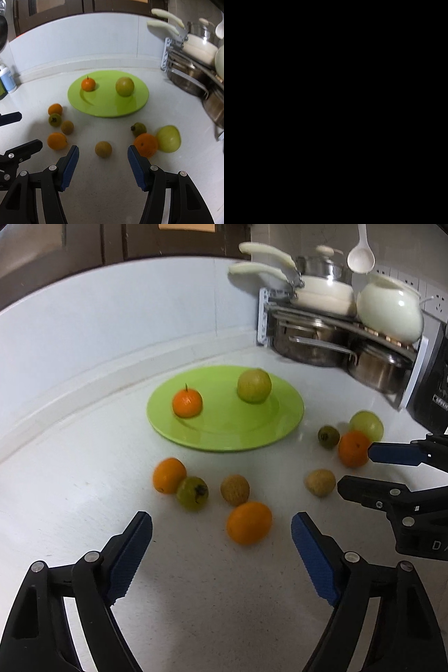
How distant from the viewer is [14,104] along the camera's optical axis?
0.879 ft

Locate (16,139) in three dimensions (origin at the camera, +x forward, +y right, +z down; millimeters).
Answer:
(174, -232, 64)

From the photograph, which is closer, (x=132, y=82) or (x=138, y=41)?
(x=132, y=82)

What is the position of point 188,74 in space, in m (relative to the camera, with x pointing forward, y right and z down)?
(0.275, 0.260, -0.130)

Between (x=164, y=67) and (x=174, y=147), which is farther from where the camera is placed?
(x=164, y=67)

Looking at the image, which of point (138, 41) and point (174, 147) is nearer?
point (174, 147)

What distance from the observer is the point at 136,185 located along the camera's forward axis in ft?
0.434

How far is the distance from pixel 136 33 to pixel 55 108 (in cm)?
40.8

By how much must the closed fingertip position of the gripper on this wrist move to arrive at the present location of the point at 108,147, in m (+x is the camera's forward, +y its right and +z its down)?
(0.033, 0.004, 0.010)

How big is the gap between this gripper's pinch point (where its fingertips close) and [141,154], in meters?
0.060

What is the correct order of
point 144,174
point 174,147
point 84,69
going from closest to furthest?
point 144,174
point 174,147
point 84,69

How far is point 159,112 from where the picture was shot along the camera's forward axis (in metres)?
0.245

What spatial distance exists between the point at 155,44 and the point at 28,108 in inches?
21.46

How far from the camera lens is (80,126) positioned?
0.210 m

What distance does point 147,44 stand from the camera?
37.5 centimetres

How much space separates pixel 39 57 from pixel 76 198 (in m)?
0.515

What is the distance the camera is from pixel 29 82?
0.383 metres

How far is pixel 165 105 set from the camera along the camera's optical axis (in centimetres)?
26.5

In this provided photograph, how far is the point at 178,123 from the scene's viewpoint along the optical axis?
220 mm

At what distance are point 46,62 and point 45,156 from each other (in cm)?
40.6

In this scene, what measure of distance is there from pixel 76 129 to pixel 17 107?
0.259 meters

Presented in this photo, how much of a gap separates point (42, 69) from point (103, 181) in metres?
0.484

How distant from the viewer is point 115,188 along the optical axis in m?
0.130

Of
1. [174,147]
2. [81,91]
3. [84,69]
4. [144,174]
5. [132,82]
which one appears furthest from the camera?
[84,69]

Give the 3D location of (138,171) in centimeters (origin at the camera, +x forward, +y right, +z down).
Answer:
(7.9, 2.4, 5.1)

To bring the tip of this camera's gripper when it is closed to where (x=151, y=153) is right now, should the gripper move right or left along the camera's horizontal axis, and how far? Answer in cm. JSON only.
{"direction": "right", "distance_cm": 7.0}

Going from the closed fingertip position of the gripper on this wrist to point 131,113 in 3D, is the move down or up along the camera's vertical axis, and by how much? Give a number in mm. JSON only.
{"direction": "up", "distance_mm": 41}
